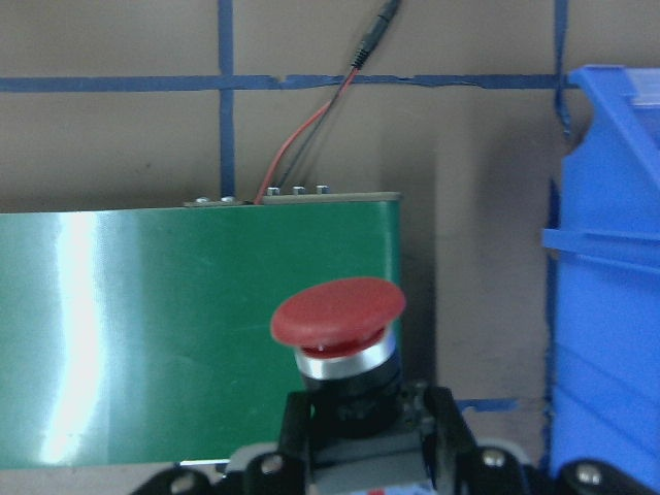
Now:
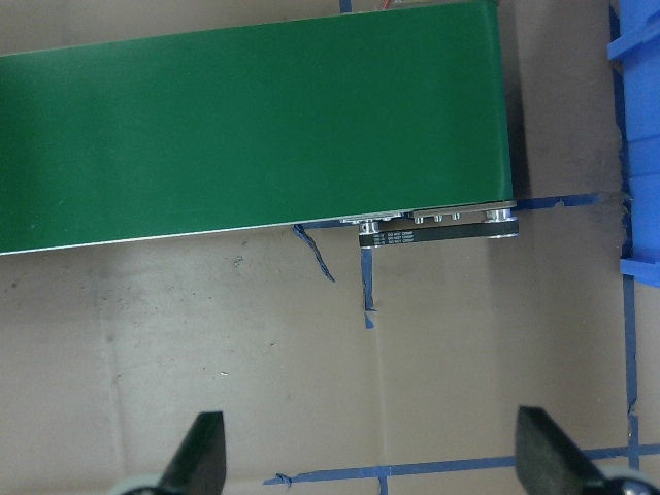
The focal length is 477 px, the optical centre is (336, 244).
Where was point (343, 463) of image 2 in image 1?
out of view
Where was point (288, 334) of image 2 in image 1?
out of view
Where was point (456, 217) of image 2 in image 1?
hidden
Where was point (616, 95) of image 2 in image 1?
[547, 286]
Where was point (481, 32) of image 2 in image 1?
[373, 236]
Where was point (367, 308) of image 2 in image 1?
out of view
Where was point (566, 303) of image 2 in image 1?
out of view
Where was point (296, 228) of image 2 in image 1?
hidden
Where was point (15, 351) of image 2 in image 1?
out of view
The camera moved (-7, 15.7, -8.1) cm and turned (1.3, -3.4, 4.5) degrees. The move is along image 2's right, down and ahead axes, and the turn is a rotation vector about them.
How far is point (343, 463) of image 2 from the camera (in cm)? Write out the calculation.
In image 1: out of view, so can't triangulate
Depth by eye ≈ 44.9 cm
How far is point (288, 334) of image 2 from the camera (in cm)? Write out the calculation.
In image 1: out of view, so can't triangulate
Depth by eye ≈ 44.1 cm
